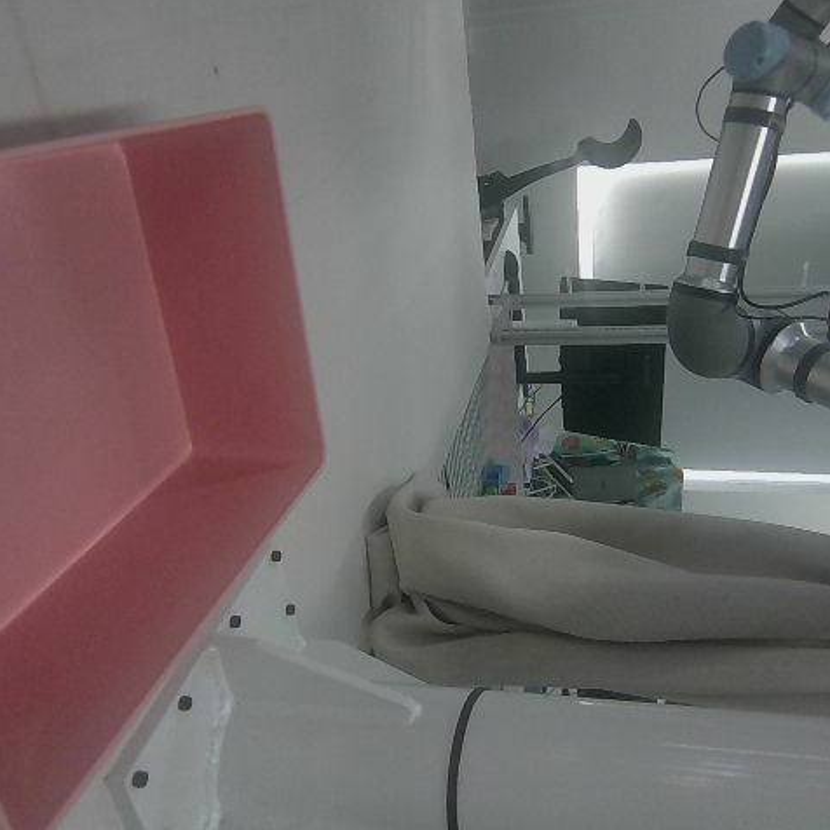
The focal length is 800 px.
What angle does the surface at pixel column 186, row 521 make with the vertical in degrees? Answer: Approximately 2 degrees
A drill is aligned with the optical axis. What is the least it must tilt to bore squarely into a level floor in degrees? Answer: Approximately 74 degrees
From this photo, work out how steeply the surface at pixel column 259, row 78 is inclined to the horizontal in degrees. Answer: Approximately 0 degrees
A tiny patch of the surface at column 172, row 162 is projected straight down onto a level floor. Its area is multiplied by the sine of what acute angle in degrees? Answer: Approximately 0 degrees
